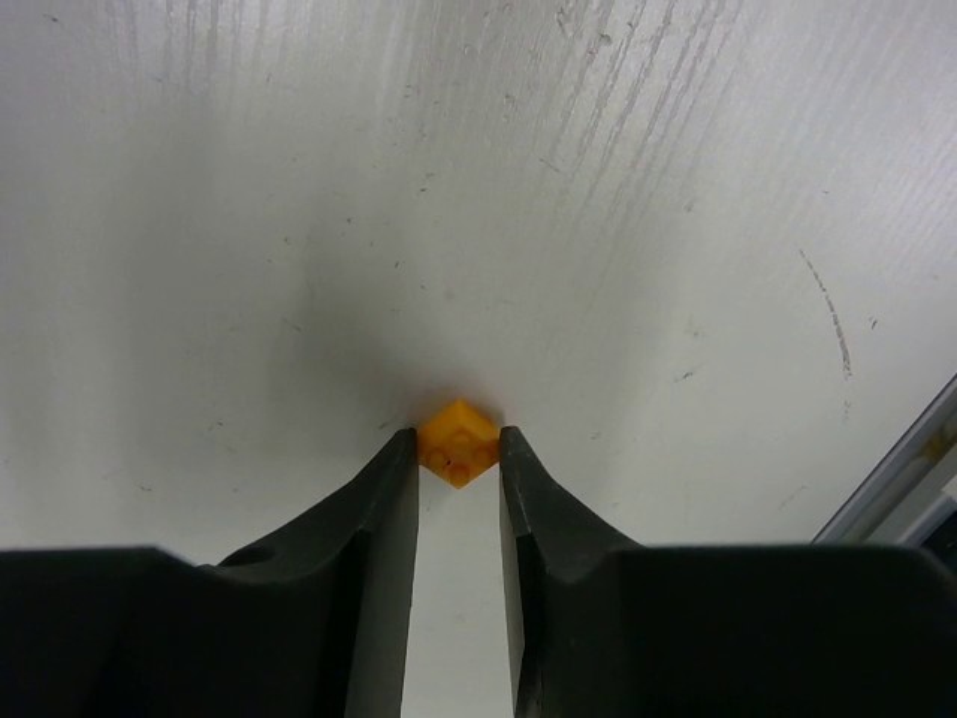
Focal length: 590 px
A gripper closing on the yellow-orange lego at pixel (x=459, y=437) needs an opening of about 0.7 inches.
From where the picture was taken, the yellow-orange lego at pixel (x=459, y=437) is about 5.6 inches away.
